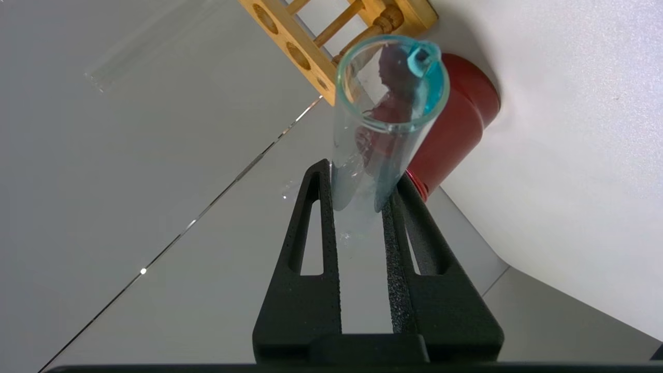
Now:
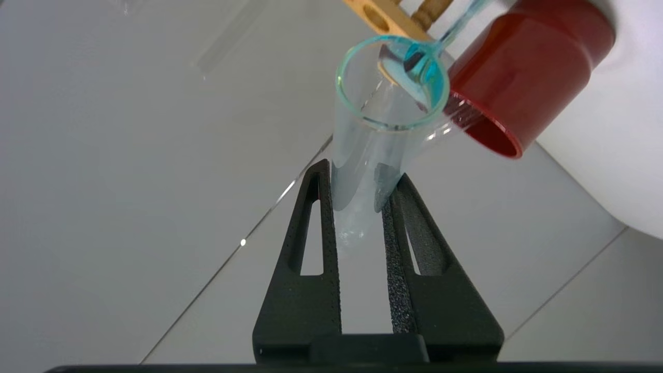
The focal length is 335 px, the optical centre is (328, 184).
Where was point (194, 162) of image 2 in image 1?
[90, 180]
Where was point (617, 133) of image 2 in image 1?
[502, 184]
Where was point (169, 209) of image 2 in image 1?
[50, 231]
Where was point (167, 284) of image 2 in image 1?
[34, 323]
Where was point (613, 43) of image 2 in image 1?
[499, 108]
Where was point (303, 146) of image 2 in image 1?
[221, 173]
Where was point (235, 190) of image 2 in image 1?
[138, 215]
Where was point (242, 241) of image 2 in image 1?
[142, 270]
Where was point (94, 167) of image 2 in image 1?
out of view
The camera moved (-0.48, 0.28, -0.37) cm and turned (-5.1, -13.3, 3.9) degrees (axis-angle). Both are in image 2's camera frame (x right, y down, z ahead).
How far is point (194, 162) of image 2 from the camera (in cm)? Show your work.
Match in image 1: (90, 180)
Lens distortion: small
Without the rotation = (90, 180) rotated by (5.1, 13.3, -3.9) degrees = (191, 164)
Parallax in x = 191 - 194 = -3 px, too small to triangulate
Estimated depth: about 45.0 cm
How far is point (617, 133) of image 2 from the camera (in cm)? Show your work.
Match in image 1: (502, 184)
Lens distortion: small
Without the rotation = (502, 184) rotated by (5.1, 13.3, -3.9) degrees = (617, 134)
Parallax in y = 134 - 133 = 1 px, too small to triangulate
Estimated depth: about 29.7 cm
